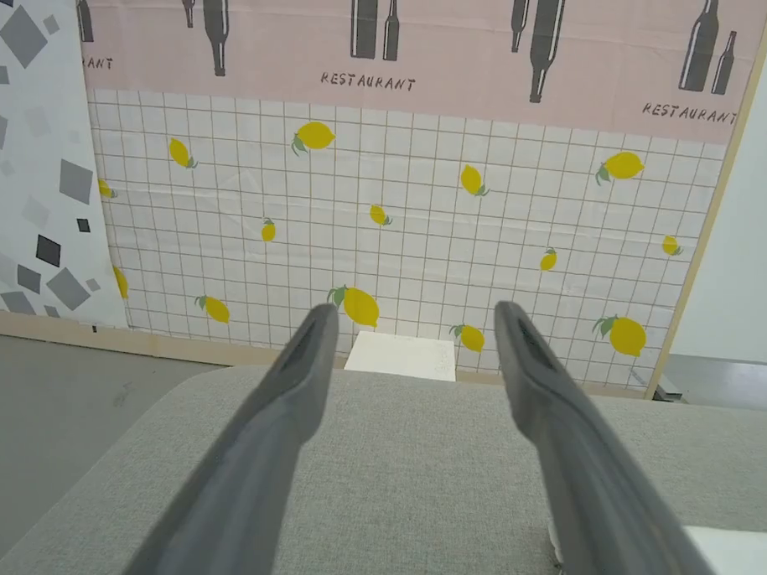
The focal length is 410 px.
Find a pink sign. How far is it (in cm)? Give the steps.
Position in the image: (622, 65)
Endpoints: (87, 71), (750, 71)
Size in the image = 750 - 87 = 663 px
True size ≈ 124.2 cm
Depth = focal length · true size / size in the image = 410 · 124.2 / 663 = 76.8 cm
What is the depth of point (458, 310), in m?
0.912
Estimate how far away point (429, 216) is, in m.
0.843
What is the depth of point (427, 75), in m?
0.748
